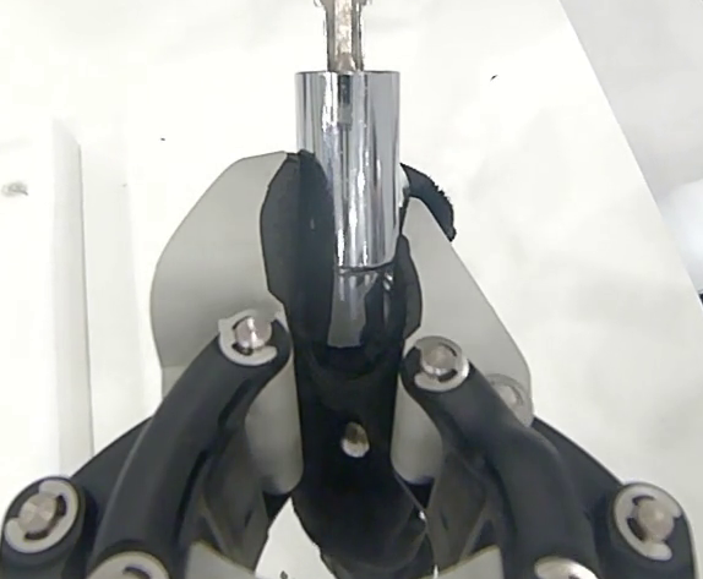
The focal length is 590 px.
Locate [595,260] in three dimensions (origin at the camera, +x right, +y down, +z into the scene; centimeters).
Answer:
(16.5, -2.0, 39.5)

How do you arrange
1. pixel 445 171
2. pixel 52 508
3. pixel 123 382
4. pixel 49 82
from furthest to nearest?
1. pixel 49 82
2. pixel 445 171
3. pixel 123 382
4. pixel 52 508

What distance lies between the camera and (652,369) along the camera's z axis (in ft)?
1.218

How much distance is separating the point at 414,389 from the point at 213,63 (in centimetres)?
43.1

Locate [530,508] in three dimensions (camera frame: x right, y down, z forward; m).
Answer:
(0.021, 0.025, 0.072)

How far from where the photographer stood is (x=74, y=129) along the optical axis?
17.11 inches

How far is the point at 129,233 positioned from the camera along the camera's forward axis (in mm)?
406

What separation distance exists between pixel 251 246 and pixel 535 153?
0.368 meters

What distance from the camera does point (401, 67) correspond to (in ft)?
1.468

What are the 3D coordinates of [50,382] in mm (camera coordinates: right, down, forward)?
(-170, 53, 337)

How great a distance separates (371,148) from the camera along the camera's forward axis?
10.9cm

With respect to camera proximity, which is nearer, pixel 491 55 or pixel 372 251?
pixel 372 251

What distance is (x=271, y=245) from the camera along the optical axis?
105 millimetres

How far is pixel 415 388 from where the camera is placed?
3.41 inches

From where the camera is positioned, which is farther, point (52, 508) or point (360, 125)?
point (360, 125)

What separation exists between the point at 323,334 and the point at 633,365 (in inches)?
12.43

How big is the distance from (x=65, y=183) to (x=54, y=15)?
186 millimetres

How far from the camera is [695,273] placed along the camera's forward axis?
0.646 metres

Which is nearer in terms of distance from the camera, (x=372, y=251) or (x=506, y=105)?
(x=372, y=251)

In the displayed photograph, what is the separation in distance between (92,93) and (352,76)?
16.33 inches

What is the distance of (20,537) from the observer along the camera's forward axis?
73 mm

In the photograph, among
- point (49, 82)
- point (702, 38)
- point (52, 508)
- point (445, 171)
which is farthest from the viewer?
point (702, 38)

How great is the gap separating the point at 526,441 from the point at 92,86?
0.469 m
